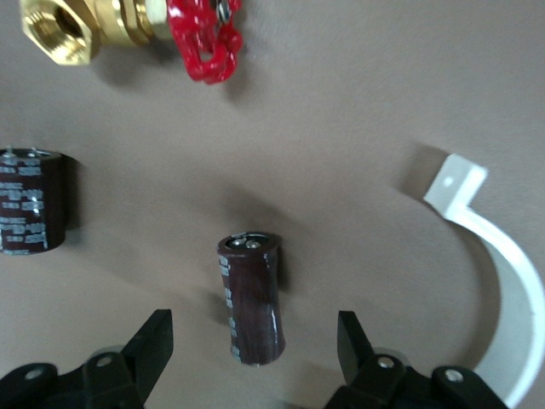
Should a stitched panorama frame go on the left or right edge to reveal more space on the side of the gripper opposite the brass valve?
right
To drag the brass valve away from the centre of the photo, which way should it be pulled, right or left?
left
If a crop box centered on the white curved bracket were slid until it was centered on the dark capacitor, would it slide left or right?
left
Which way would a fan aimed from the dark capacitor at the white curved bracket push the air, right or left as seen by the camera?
right
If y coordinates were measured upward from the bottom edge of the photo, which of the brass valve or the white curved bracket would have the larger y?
the brass valve
